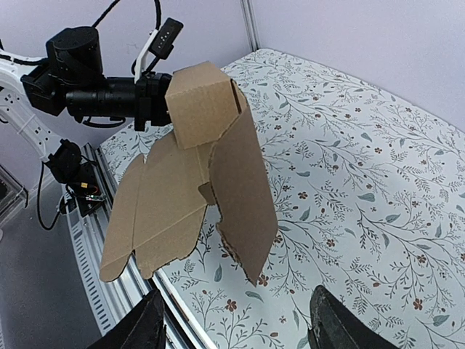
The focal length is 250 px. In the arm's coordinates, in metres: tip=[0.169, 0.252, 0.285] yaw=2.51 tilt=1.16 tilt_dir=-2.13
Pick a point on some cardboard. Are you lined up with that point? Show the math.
Cardboard: pixel (144, 229)
Where the gripper would land if lowered straight down: (268, 336)
Gap right in the picture ≈ -0.106 m
Gap up in the picture ≈ 0.090 m
Picture right, in the arm's axes = (cos(yaw), sin(yaw)) = (cos(2.51), sin(2.51)) = (-0.807, 0.590)
Picture up, in the arm's axes = (-sin(yaw), cos(yaw)) = (-0.590, -0.807)
Move = gap right × picture right + gap up × picture up = -0.106 × (-0.807, 0.590) + 0.090 × (-0.590, -0.807) = (0.032, -0.135) m
New position = tip + move = (0.169, 0.252) + (0.032, -0.135) = (0.201, 0.117) m
Length of the move = √(0.032² + (-0.135)²) = 0.139 m
Lined up (within 0.02 m)? 0.139 ≥ 0.02, so no
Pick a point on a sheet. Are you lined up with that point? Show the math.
Sheet: pixel (365, 167)
Where the gripper would land if lowered straight down: (268, 336)
Gap right in the picture ≈ 0.222 m
Gap up in the picture ≈ 0.276 m
Picture right, in the arm's axes = (cos(yaw), sin(yaw)) = (cos(2.51), sin(2.51)) = (-0.807, 0.590)
Picture up, in the arm's axes = (-sin(yaw), cos(yaw)) = (-0.590, -0.807)
Move = gap right × picture right + gap up × picture up = 0.222 × (-0.807, 0.590) + 0.276 × (-0.590, -0.807) = (-0.342, -0.092) m
New position = tip + move = (0.169, 0.252) + (-0.342, -0.092) = (-0.173, 0.160) m
Length of the move = √((-0.342)² + (-0.092)²) = 0.354 m
Lined up (within 0.02 m)? 0.354 ≥ 0.02, so no
